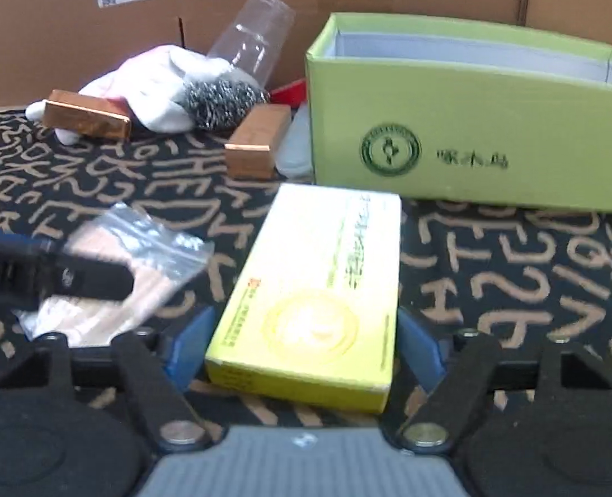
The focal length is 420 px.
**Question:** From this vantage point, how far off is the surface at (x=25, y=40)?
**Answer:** Roughly 38.4 centimeters.

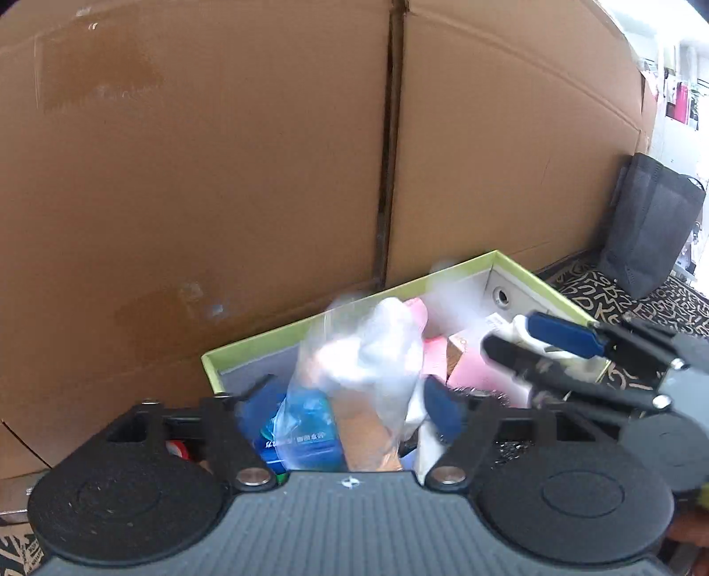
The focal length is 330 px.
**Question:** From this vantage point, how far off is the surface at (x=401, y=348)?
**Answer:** Roughly 19.0 centimeters.

